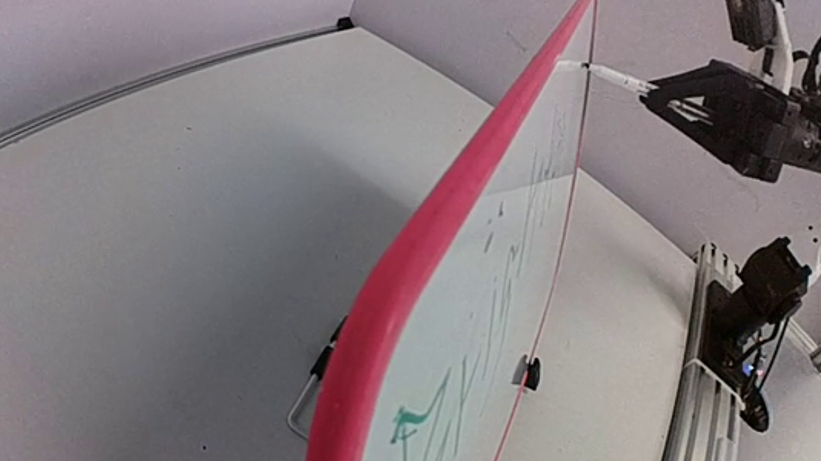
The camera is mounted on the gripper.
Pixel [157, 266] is 0 millimetres above the work surface.
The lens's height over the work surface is 335 millimetres.
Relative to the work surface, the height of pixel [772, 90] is 310 millimetres.
